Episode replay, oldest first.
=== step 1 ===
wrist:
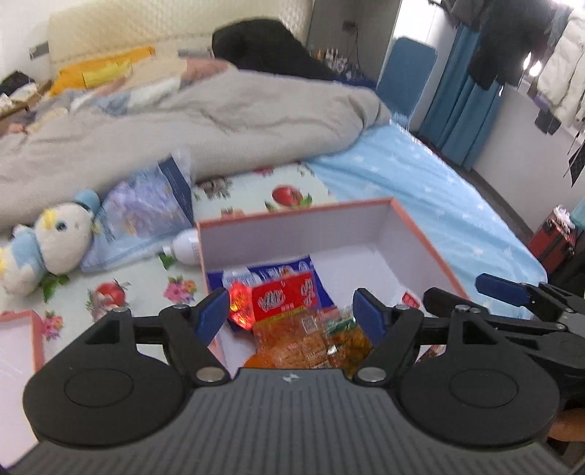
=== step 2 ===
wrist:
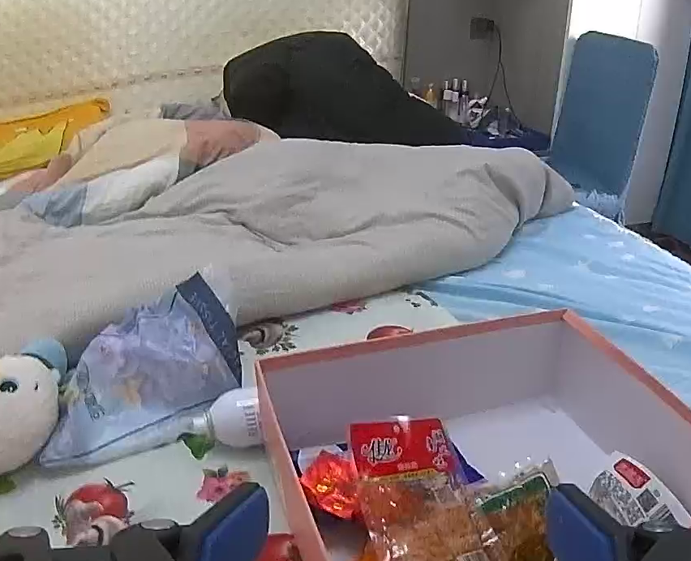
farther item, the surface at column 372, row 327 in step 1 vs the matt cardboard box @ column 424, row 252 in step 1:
matt cardboard box @ column 424, row 252 in step 1
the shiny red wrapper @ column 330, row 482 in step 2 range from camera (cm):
49
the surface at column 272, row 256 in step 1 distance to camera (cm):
46
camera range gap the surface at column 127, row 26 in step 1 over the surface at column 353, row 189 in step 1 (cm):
43
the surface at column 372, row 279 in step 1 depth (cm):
48
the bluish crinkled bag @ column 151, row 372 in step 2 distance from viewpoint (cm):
60
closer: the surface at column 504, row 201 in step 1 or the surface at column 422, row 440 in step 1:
surface at column 422, row 440 in step 1
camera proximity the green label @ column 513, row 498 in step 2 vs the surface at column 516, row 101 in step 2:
green label @ column 513, row 498 in step 2
